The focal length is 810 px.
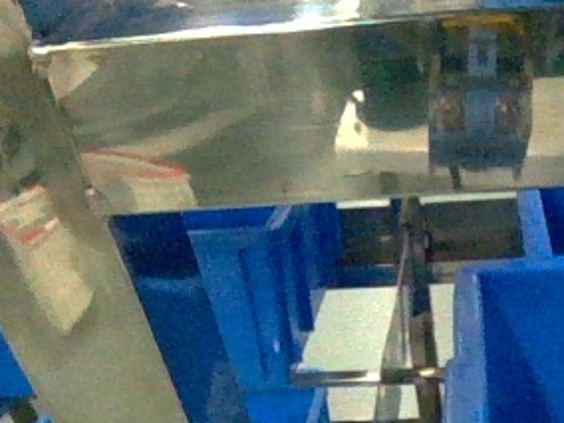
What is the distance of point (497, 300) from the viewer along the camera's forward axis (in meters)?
0.543

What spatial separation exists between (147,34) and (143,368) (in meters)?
0.081

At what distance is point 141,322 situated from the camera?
0.201 metres

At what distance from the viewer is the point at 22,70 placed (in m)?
0.170

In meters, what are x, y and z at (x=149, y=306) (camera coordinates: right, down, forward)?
(-0.031, 0.023, 0.202)

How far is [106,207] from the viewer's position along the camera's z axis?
18.6 centimetres

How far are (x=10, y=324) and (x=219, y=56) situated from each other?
88 millimetres

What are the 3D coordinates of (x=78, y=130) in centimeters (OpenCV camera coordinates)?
(-4.0, -1.6, 17.5)

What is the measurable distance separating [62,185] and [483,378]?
11.97 inches

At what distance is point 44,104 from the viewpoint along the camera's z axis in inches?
6.74

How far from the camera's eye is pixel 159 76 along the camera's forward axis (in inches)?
8.10

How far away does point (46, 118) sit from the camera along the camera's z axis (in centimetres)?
17.3

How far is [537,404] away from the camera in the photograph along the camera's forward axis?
21.90 inches

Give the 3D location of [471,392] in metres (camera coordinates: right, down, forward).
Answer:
(0.100, 0.096, 0.409)

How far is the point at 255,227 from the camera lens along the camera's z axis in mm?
733
